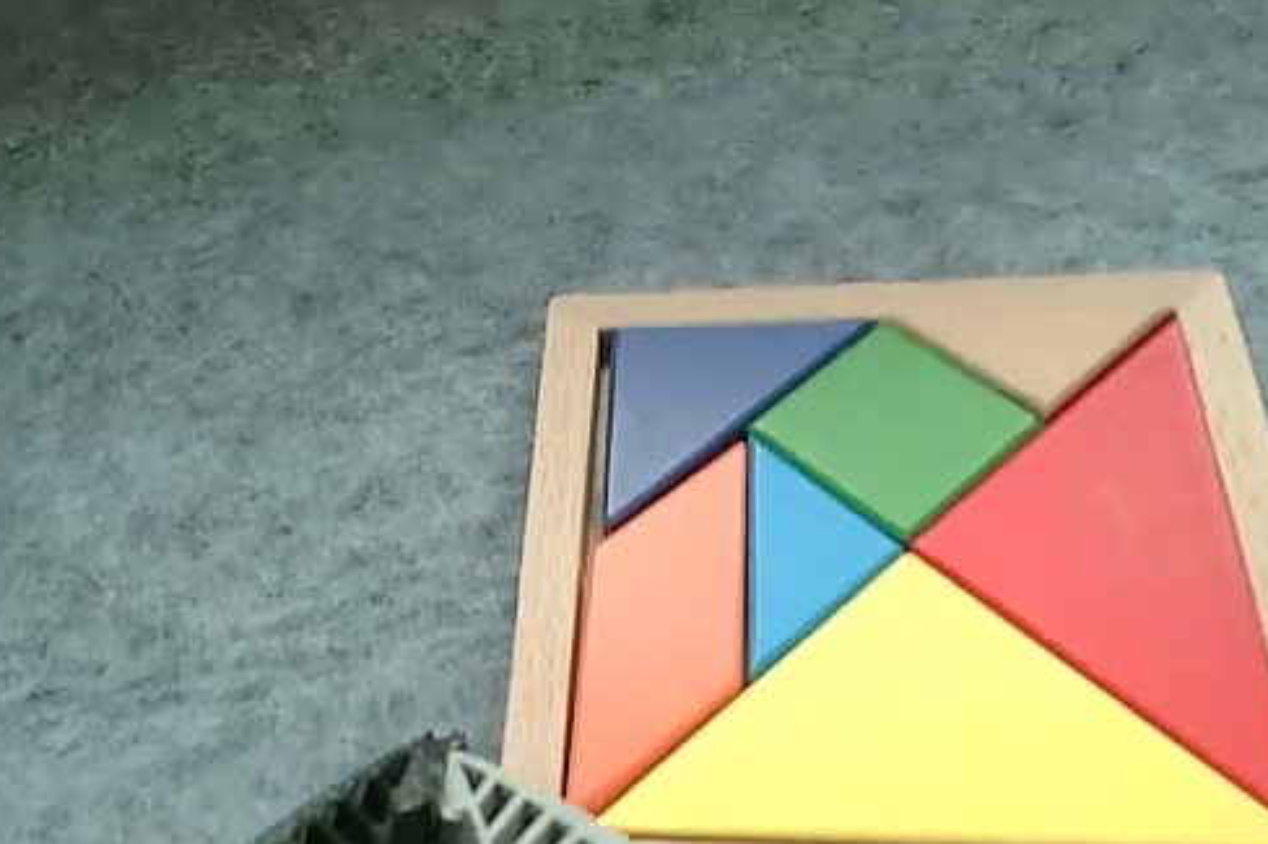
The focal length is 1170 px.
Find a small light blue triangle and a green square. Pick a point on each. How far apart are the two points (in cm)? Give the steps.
Small light blue triangle: at (804, 554), depth ≈ 19.1 cm
Green square: at (895, 422), depth ≈ 20.0 cm
Offset in the image plane ≈ 2.9 cm
Depth offset = 20.0 - 19.1 = 0.9 cm
Total distance = √(offset in the image plane² + depth offset²) = √(2.9² + 0.9²) = 3.0 cm
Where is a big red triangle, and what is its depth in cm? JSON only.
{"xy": [1113, 570], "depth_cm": 17.9}
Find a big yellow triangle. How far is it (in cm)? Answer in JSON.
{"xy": [947, 741], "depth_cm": 16.9}
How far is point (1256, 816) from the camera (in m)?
0.16
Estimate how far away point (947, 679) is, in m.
0.17
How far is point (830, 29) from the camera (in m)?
0.28
